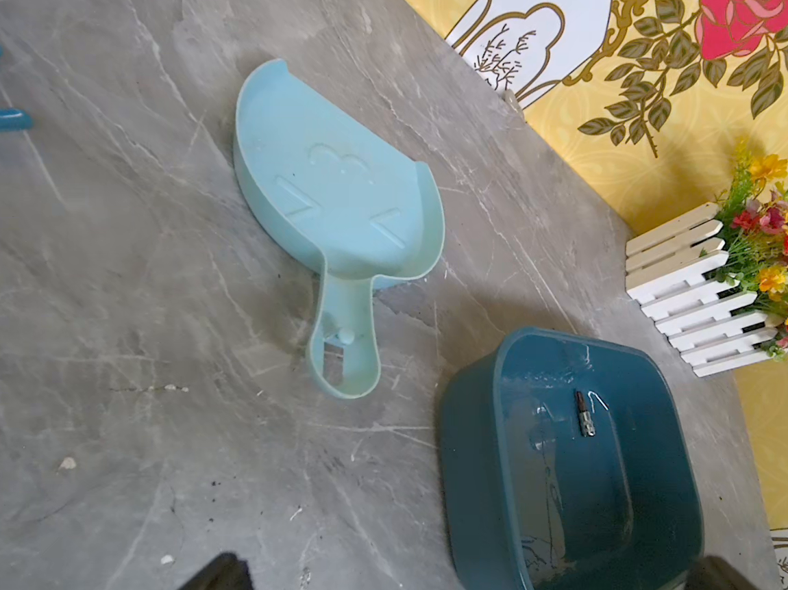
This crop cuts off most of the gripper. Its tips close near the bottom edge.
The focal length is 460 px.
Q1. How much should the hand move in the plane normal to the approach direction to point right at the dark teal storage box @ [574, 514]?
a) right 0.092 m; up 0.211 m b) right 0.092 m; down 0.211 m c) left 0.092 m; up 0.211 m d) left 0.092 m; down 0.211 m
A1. b) right 0.092 m; down 0.211 m

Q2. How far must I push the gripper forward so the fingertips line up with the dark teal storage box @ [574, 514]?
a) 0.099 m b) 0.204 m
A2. b) 0.204 m

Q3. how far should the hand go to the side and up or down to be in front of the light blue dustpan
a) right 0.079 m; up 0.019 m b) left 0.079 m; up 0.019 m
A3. b) left 0.079 m; up 0.019 m

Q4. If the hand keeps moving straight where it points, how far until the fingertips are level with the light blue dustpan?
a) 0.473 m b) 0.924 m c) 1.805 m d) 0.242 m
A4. d) 0.242 m

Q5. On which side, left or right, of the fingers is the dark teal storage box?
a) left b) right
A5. b) right

